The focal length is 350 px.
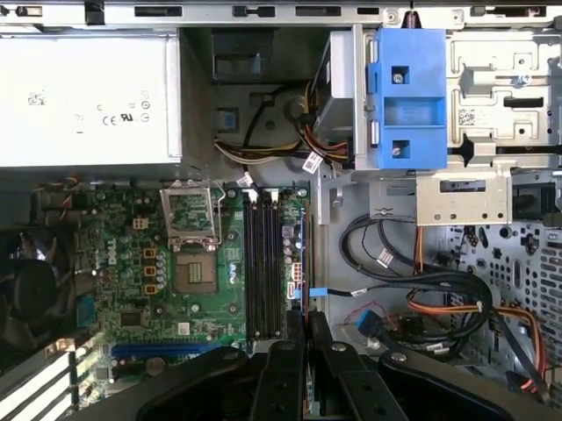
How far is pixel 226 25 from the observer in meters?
0.201

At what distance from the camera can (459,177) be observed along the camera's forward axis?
0.212 meters

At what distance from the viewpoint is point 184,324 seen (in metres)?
0.354

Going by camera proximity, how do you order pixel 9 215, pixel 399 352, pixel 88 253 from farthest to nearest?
1. pixel 88 253
2. pixel 9 215
3. pixel 399 352

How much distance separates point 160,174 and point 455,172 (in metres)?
0.214

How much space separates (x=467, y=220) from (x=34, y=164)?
0.266 meters

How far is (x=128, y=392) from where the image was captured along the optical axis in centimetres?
8.7

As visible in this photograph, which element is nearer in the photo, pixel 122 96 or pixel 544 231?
pixel 122 96

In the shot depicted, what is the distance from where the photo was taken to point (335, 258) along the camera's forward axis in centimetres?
37.1

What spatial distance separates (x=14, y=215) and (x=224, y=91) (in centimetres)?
21.6

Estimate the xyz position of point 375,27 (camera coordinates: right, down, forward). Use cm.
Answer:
(5.6, -11.2, 20.5)

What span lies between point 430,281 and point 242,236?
0.189 meters

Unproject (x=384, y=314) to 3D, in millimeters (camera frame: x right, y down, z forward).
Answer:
(109, 107, 369)

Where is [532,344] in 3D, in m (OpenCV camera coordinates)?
(0.183, 0.095, 0.250)

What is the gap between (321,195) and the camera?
0.358 meters

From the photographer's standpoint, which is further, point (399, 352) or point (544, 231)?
point (544, 231)

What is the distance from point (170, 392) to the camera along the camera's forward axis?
87mm

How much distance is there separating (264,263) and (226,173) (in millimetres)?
101

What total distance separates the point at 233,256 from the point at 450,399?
11.01 inches

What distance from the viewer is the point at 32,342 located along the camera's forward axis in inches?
9.66

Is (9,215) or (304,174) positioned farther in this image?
(304,174)

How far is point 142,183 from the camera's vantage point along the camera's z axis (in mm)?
355

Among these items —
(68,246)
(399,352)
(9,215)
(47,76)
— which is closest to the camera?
(399,352)
